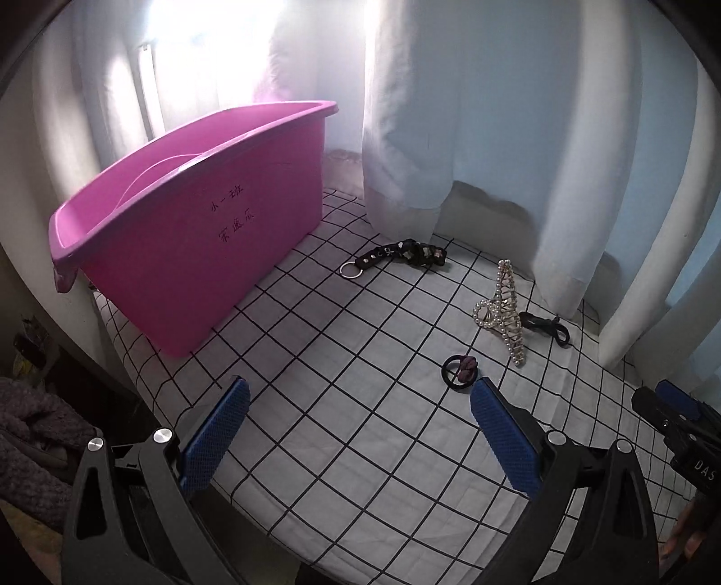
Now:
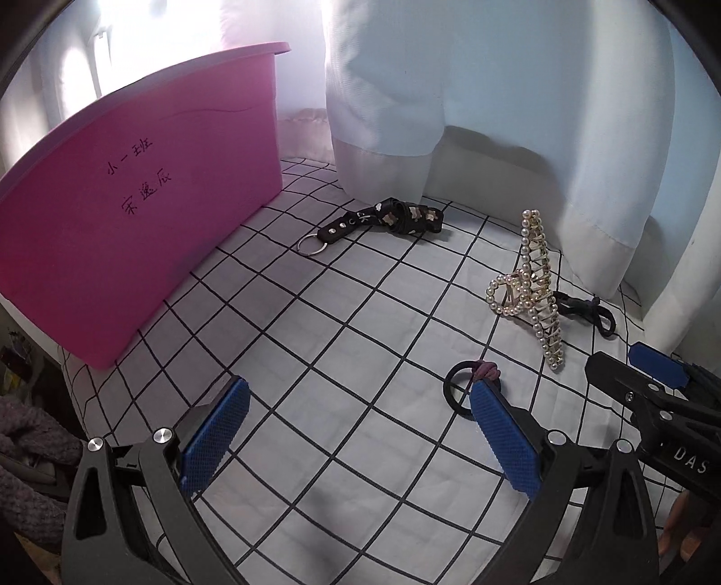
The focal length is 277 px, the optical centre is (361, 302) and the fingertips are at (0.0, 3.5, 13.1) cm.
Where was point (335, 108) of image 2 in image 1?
[371, 164]
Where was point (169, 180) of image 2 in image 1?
[252, 217]
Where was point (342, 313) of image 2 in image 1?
[376, 321]
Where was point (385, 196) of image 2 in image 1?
[405, 237]
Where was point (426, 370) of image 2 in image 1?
[430, 360]
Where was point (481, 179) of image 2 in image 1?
[477, 223]
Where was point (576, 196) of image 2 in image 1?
[545, 243]
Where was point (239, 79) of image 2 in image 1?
[302, 139]
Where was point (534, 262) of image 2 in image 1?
[504, 293]
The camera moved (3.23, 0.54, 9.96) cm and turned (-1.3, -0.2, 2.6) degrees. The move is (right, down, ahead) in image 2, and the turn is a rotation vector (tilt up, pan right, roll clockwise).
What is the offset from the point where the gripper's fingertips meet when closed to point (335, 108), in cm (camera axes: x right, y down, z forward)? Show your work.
Match in image 1: (371, 164)
Lens distortion: too large to triangulate
Estimated depth ≈ 23.0 cm
Right of the camera ≈ -2.6 cm
Down from the camera ≈ -19.7 cm
Offset = (right, down, depth) − fingertips = (-2.6, -19.7, 23.0) − (0.0, 3.5, 13.1) = (-2.6, -23.2, 9.9) cm
Is that point where the fingertips would close? no
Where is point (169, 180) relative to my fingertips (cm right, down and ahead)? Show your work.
Match in image 1: (252, 217)
Lens distortion: too large to triangulate
Estimated depth ≈ 16.1 cm
Right of the camera ≈ -14.9 cm
Down from the camera ≈ -9.5 cm
Offset = (right, down, depth) − fingertips = (-14.9, -9.5, 16.1) − (0.0, 3.5, 13.1) = (-14.9, -13.0, 3.0) cm
Is that point where the fingertips would close? no
